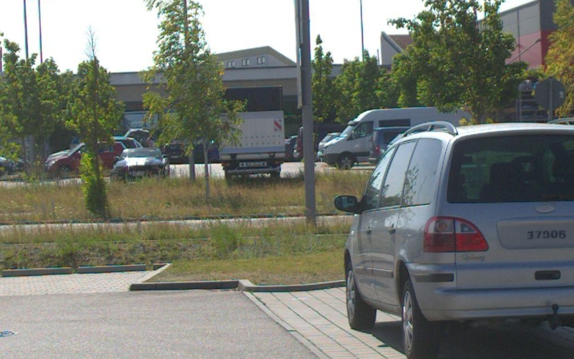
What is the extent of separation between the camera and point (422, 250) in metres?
14.0

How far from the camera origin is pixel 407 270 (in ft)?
47.8

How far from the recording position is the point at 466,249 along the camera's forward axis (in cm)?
1345

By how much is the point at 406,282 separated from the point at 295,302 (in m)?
5.74

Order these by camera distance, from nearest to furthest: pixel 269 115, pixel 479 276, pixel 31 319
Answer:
pixel 479 276
pixel 31 319
pixel 269 115

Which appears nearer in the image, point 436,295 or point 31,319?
point 436,295

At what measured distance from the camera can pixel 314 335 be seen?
16.7 meters

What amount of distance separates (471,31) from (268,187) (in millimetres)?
32046

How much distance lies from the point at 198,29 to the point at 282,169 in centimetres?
823

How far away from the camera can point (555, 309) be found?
43.9ft

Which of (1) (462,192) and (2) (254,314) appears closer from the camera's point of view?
(1) (462,192)

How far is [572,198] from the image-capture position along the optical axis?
13.5 m

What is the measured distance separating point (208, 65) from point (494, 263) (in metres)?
48.4

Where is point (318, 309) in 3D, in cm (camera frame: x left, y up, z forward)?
(-32, -130, 1935)

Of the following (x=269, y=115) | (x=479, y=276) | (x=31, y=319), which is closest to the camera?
(x=479, y=276)

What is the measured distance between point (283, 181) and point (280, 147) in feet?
3.94

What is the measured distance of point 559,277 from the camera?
13.4 meters

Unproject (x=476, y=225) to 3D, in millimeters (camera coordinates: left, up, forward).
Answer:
(-1318, -315, 13350)

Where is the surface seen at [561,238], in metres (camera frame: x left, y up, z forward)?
(-1.93, -0.41, 13.55)

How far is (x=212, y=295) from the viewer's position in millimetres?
21400

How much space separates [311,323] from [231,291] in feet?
12.9

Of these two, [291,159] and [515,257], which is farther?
[291,159]

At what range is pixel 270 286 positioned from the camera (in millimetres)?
21729
